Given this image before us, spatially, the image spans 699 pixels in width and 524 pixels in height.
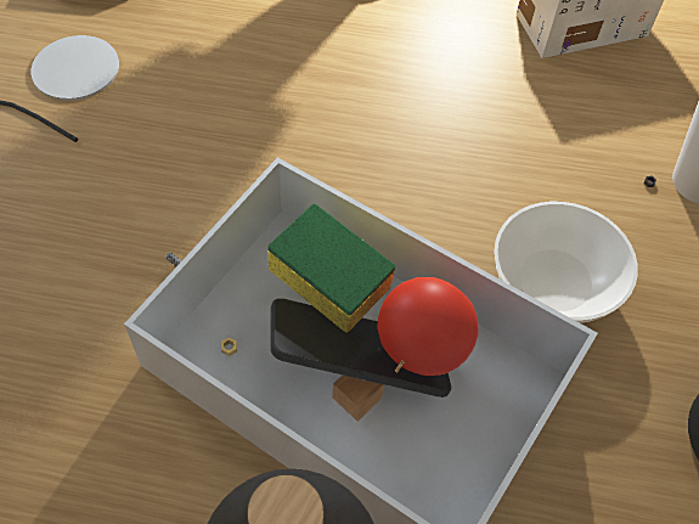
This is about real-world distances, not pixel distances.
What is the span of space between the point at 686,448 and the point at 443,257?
0.242 m

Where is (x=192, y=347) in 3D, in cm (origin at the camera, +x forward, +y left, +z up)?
(71.2, 13.3, -7.2)

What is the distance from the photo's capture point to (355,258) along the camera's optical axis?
66.7 cm

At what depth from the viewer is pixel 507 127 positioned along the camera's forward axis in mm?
858

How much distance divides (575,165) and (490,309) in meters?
0.211

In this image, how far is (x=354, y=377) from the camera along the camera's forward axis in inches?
25.44

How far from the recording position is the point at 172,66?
0.891m

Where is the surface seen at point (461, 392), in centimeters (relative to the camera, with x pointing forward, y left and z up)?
(69.9, -9.1, -10.7)

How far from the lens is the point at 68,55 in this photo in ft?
2.919

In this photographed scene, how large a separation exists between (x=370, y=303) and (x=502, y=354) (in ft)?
0.422

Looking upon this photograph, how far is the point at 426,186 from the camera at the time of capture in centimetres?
81.5

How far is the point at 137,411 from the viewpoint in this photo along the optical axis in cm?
68.2

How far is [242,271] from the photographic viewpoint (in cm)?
75.4

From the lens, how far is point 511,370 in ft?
2.335

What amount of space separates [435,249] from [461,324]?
0.278 ft

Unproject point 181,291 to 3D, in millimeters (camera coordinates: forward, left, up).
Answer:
(690, 138, -24)
